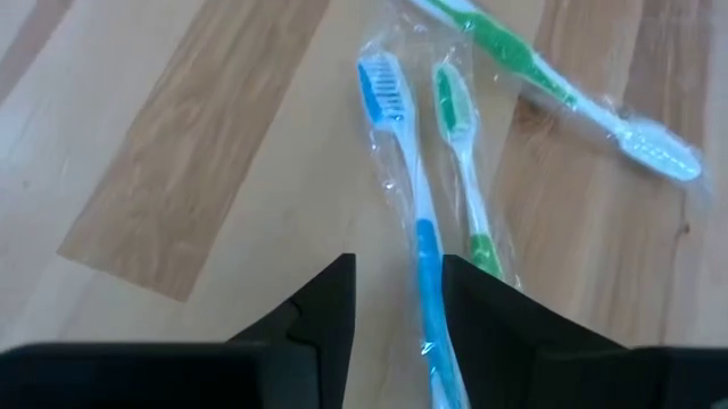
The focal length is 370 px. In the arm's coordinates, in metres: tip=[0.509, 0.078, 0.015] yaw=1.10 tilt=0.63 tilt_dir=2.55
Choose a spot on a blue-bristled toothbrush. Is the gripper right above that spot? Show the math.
Blue-bristled toothbrush: at (382, 81)
Spot straight below the gripper: (388, 274)
Offset right in the picture ≈ -0.002 m
Offset up in the picture ≈ 0.072 m
Picture right, in the arm's axes = (cos(yaw), sin(yaw)) = (cos(1.10), sin(1.10)) = (0.454, 0.891)
Picture up, in the arm's axes = (-sin(yaw), cos(yaw)) = (-0.891, 0.454)
Move = offset right × picture right + offset up × picture up = -0.002 × (0.454, 0.891) + 0.072 × (-0.891, 0.454) = (-0.065, 0.031) m
New position = tip + move = (0.509, 0.078) + (-0.065, 0.031) = (0.444, 0.109) m
Length of the move = √((-0.065)² + 0.031²) = 0.072 m
Lined up (within 0.02 m)? 0.072 ≥ 0.02, so no
